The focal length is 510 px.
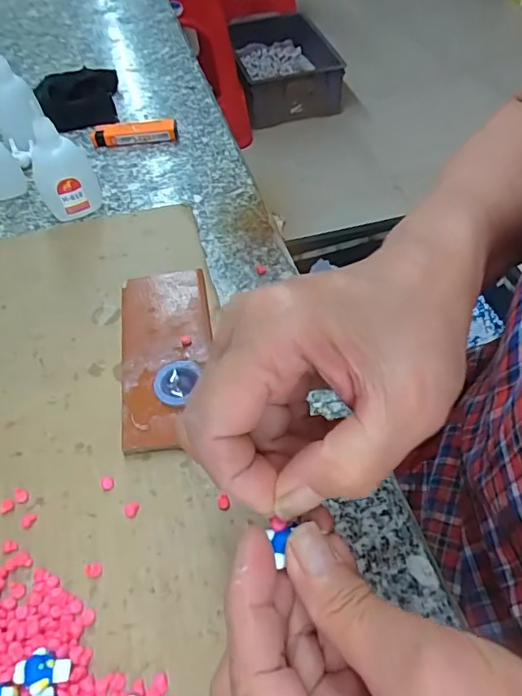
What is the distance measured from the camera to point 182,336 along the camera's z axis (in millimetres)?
325

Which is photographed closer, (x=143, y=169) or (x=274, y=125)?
(x=143, y=169)

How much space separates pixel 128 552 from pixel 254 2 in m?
2.565

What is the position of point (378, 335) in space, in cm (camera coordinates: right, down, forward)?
(3.6, -0.4, 15.8)

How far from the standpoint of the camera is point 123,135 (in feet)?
1.576

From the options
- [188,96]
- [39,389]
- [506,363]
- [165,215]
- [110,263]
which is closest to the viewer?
[506,363]

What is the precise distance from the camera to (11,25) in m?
0.675

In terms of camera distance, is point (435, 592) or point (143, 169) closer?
point (435, 592)

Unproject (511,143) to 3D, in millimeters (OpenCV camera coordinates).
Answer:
(137, -112, 278)

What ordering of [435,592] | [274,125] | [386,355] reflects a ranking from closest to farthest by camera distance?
[386,355] < [435,592] < [274,125]

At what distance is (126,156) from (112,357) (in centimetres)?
23.7

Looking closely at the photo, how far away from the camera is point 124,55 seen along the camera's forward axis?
0.599 m

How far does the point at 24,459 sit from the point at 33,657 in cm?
10.7

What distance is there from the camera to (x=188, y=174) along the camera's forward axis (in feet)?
1.486

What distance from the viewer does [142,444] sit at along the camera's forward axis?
285 millimetres

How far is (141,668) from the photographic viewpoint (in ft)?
0.738

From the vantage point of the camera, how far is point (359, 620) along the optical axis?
5.77 inches

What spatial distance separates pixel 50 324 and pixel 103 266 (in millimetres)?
61

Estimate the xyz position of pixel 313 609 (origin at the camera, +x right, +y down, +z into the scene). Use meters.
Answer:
(0.016, 0.081, 0.157)

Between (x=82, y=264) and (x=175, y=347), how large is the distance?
11.8cm

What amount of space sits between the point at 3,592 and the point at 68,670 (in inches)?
2.00

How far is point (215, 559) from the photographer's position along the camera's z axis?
251mm

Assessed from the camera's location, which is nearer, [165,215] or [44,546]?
[44,546]
